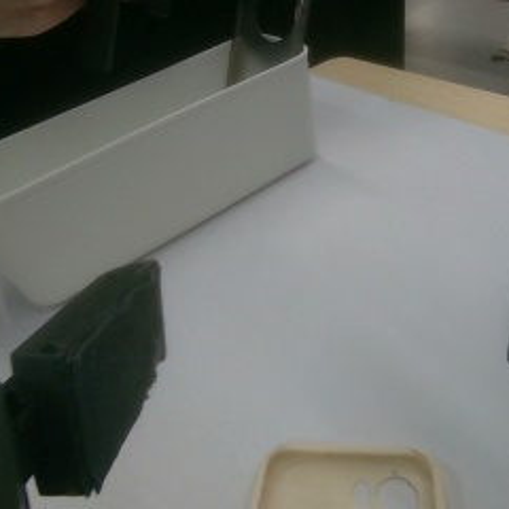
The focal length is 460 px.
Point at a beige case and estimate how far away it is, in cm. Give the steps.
Pixel: (314, 476)
Edges: (259, 476), (442, 476)
Size in pixels = 442 - 259 = 183 px
Physical size ≈ 8.2 cm
Distance = focal length · physical size / size in pixels = 460 · 8.2 / 183 = 20.6 cm
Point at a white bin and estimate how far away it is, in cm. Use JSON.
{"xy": [81, 191], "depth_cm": 30.2}
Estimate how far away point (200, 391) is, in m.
0.261
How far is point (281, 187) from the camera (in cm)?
39.5
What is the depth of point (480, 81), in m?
1.916
